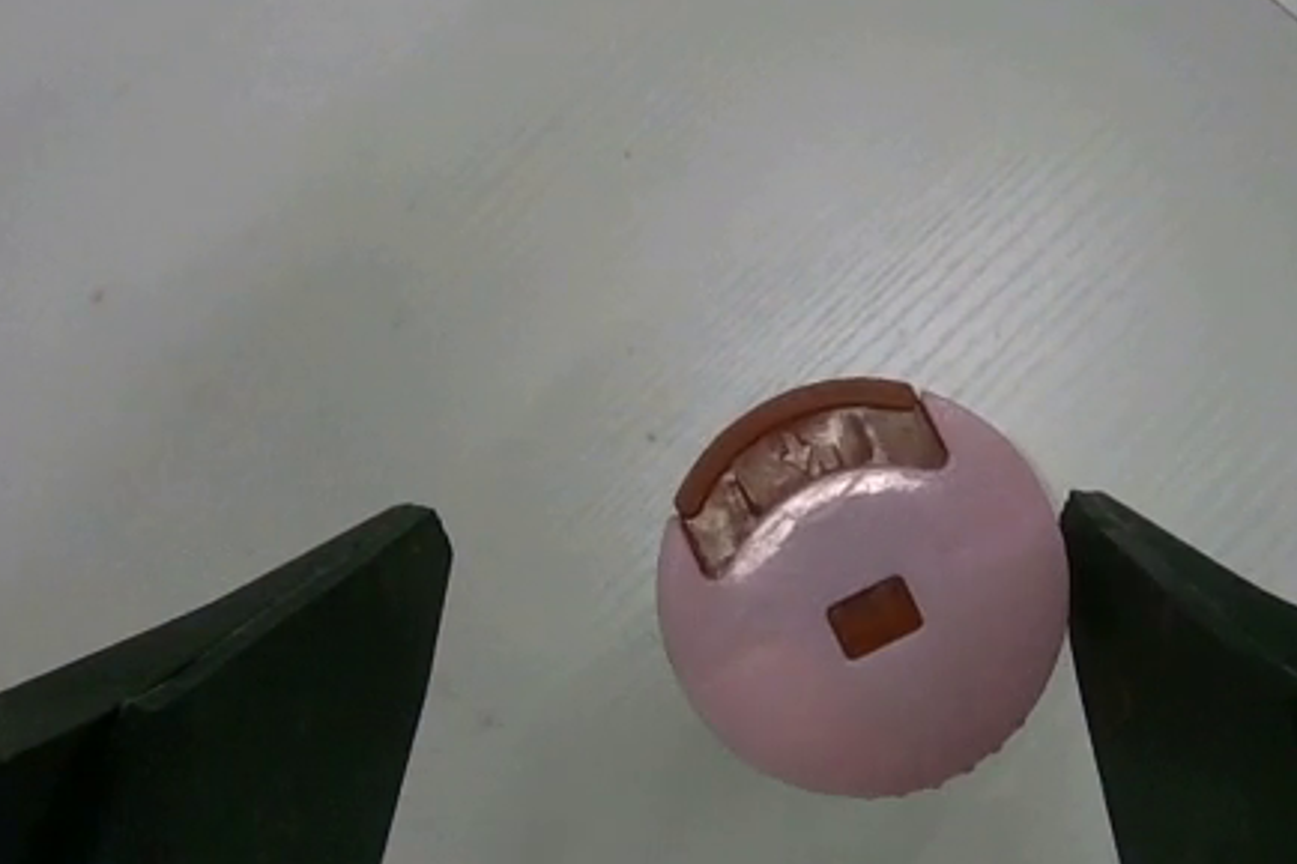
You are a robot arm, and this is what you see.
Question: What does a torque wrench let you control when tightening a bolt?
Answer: How much torque is applied

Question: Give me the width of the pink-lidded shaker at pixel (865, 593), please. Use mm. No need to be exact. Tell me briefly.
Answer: About 47 millimetres across.

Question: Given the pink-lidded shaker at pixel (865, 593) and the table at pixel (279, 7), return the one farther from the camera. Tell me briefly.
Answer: I think the table.

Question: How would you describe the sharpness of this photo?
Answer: Slightly soft and blurry

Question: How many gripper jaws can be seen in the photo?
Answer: Two gripper jaws can be seen.

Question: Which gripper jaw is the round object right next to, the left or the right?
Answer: Right

